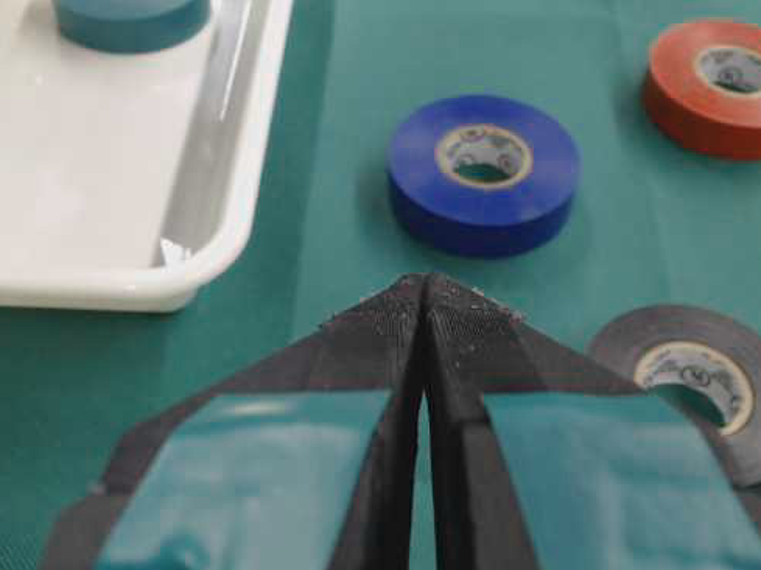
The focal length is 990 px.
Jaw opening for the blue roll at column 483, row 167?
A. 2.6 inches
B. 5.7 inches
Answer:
A
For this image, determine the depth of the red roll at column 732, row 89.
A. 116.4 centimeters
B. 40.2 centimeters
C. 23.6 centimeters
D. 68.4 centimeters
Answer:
B
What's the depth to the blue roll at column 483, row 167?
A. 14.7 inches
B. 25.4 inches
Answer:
A
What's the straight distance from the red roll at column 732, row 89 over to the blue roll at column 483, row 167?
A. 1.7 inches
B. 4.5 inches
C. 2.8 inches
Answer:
B
